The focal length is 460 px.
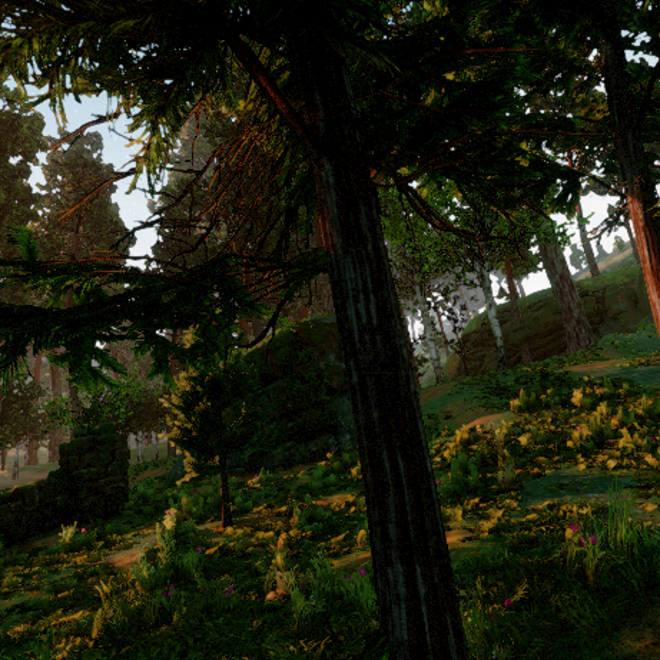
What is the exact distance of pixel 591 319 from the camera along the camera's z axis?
37.8m

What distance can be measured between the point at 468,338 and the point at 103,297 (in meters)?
46.9

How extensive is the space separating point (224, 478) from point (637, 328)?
38.9 metres

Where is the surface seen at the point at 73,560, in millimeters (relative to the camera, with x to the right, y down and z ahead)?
(-3813, 3446, 7596)

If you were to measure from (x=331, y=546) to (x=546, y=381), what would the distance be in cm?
1149

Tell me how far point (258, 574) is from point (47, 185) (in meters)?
69.4

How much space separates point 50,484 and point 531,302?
39.8 metres

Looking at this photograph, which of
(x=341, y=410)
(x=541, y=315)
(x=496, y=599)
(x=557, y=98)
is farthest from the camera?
(x=557, y=98)

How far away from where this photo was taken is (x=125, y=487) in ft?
39.2

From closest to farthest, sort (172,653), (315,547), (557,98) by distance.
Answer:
(172,653), (315,547), (557,98)

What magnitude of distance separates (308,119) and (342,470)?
442 inches

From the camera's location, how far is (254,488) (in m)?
11.9

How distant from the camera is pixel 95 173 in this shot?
154 ft

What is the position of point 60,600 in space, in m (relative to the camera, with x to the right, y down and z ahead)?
(-2.82, 2.85, 5.39)

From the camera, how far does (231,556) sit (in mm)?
6140

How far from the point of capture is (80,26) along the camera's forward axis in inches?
36.4

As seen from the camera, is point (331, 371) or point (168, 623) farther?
point (331, 371)

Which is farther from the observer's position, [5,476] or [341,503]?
[5,476]

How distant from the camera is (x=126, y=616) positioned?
423 centimetres

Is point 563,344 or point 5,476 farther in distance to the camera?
point 5,476

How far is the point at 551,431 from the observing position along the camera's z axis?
1005 cm

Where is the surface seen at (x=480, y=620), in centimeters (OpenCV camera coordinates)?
(72, 136, 220)

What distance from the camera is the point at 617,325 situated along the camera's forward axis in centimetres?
3732
